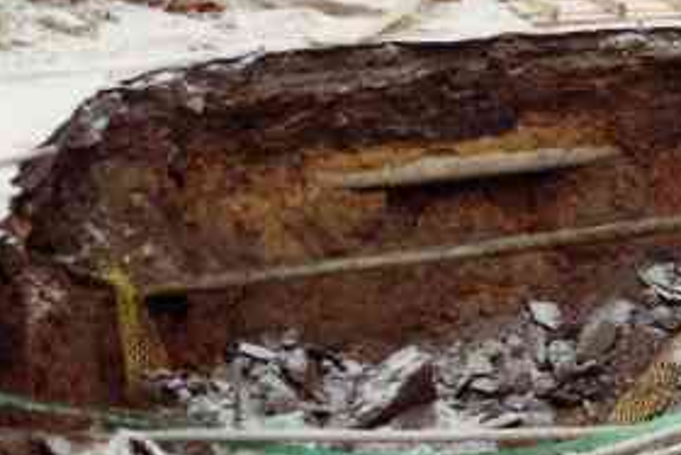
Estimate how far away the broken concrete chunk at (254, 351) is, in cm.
715.0
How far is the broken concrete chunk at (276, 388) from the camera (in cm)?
694.7
